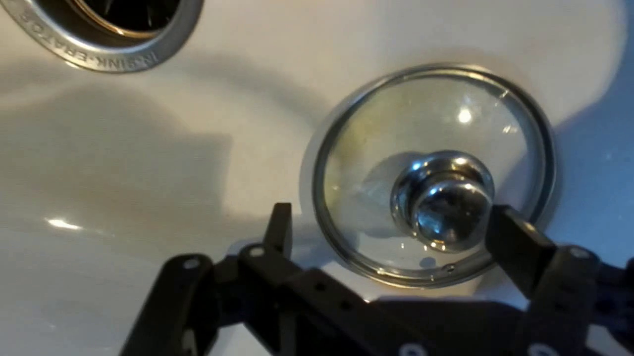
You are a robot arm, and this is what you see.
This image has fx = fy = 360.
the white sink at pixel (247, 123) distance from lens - 22.5 cm
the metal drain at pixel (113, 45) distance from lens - 21.0 cm
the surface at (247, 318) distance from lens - 11.6 cm
